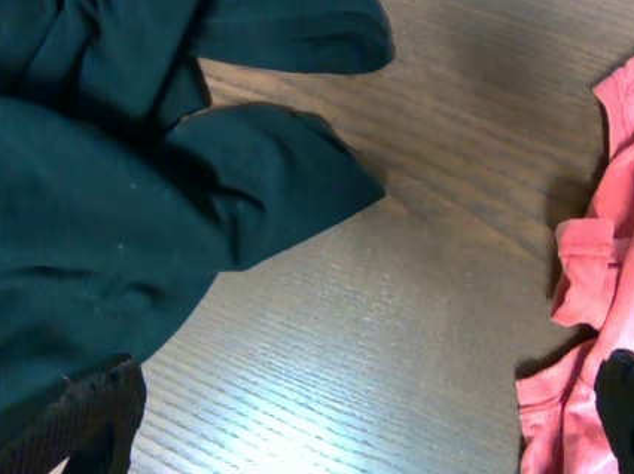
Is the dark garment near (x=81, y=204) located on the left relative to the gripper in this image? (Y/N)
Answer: Y
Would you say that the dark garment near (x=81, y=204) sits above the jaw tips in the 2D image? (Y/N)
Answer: Y.
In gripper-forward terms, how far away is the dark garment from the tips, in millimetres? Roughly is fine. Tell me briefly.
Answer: 147 mm forward.
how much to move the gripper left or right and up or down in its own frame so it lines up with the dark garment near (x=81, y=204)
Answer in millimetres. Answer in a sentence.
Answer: You'd move 146 mm left and 33 mm down.
